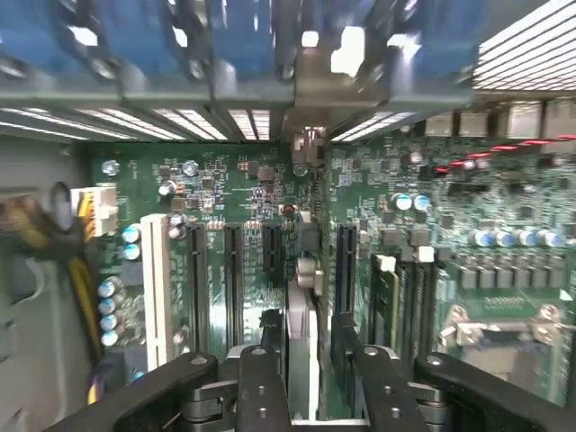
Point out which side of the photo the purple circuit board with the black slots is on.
The circuit board with the black slots is green, not purple, and it spans both sides of the photo.
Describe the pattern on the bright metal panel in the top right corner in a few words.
Parallel light and dark stripes
does the surface at (288, 237) sit closer to the lens than the surface at (424, 23) does
Yes or no?
no
The surface at (391, 195) and the spot at (303, 314): distance? In mm, please.
approximately 95 millimeters
What's the depth to the surface at (391, 195)? In mm, please.
approximately 195 millimeters
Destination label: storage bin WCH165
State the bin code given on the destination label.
WCH165
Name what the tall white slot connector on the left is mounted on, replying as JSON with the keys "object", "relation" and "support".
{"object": "white slot connector", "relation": "on", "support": "green circuit board"}
